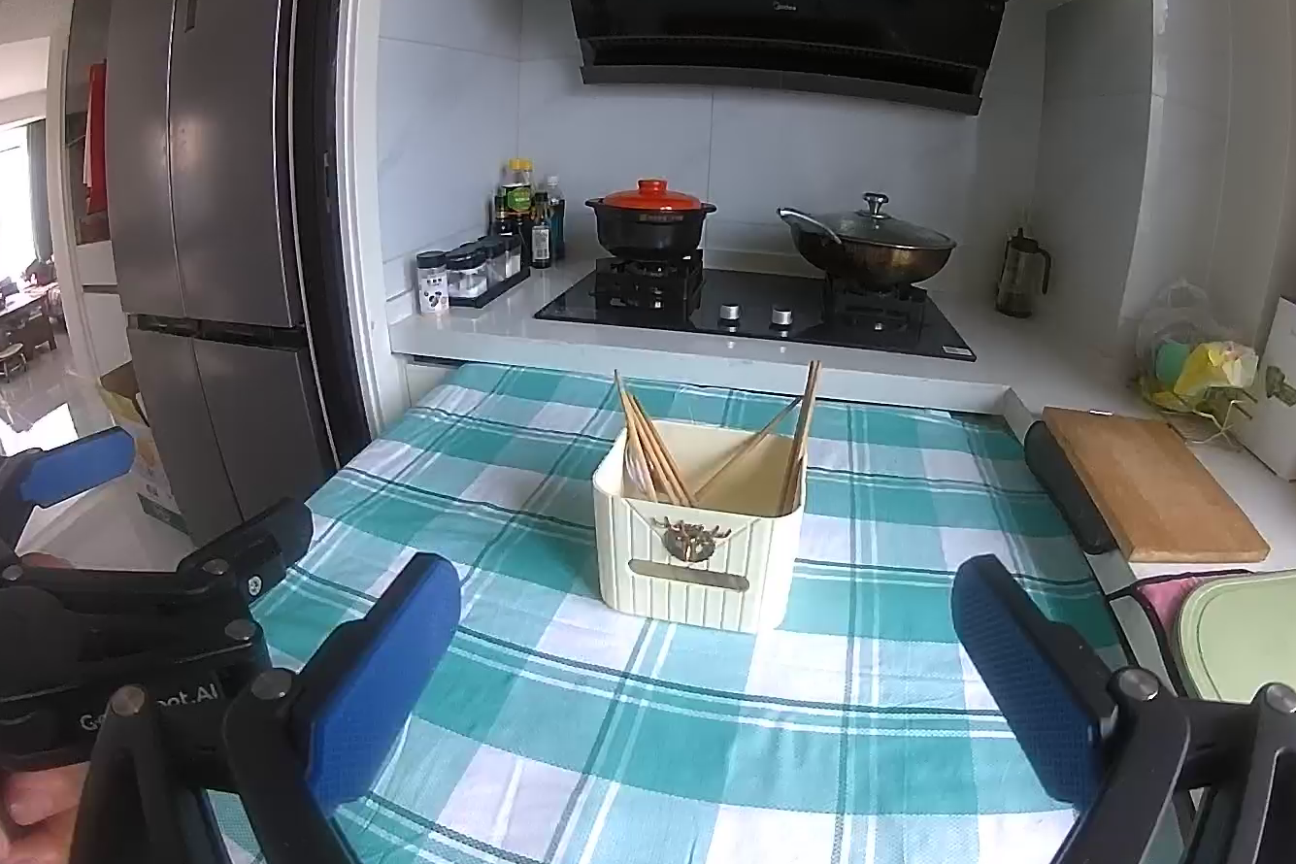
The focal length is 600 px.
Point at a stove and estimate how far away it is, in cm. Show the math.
Position in the image: (625, 292)
Opposite edges: (578, 282), (946, 318)
Apparent size = sqrt((946 - 578)**2 + (318 - 282)**2) = 370 px
Actual size ~ 74.3 cm
Distance = focal length * actual size / apparent size = 600 * 74.3 / 370 = 120.5 cm
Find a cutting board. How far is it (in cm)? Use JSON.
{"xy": [1159, 503], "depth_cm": 49.5}
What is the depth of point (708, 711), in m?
0.39
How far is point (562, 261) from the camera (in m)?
1.37
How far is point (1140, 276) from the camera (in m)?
0.80
